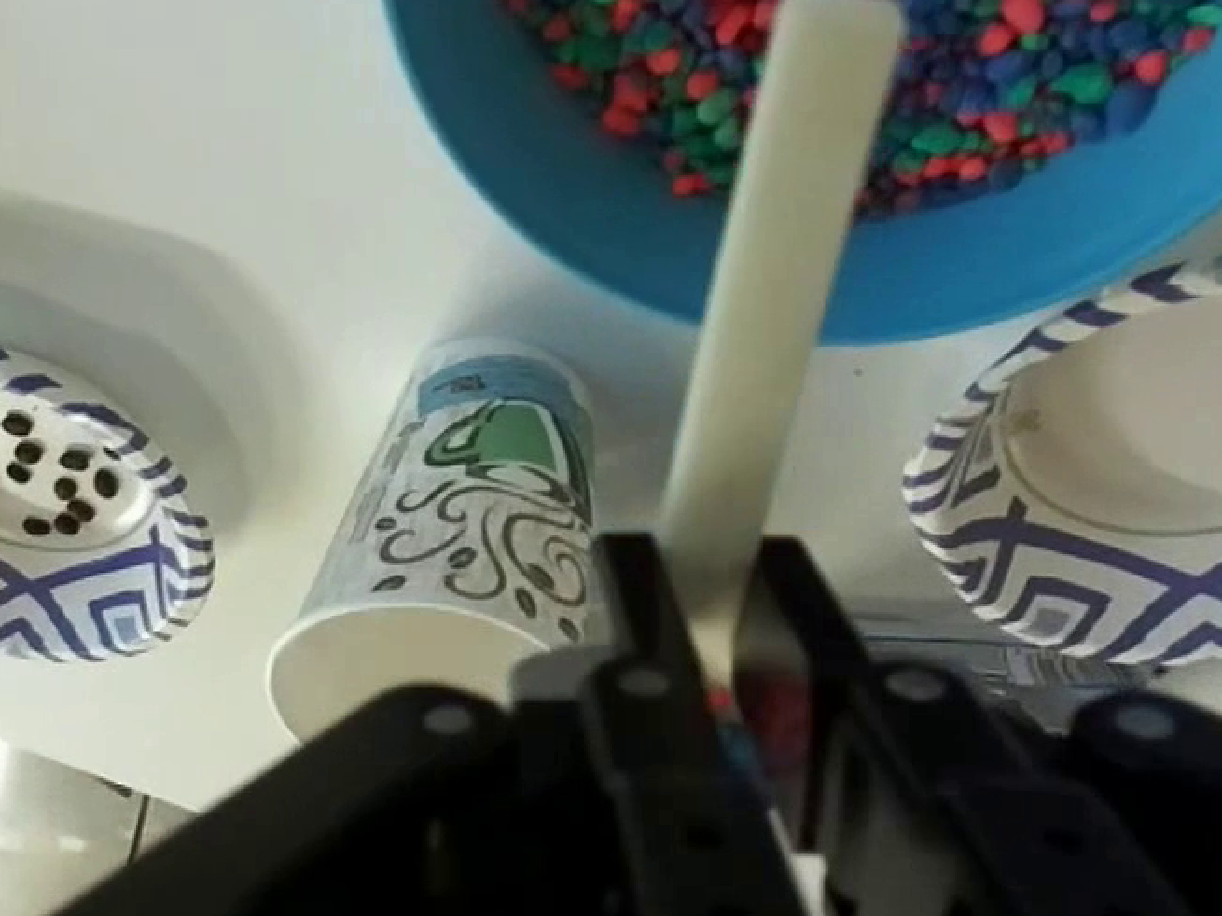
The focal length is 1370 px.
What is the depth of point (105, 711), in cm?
58.8
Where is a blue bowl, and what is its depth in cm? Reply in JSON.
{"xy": [622, 250], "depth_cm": 30.1}
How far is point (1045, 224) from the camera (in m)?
0.286
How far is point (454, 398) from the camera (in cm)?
37.7
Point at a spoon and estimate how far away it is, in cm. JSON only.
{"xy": [788, 221], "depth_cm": 14.2}
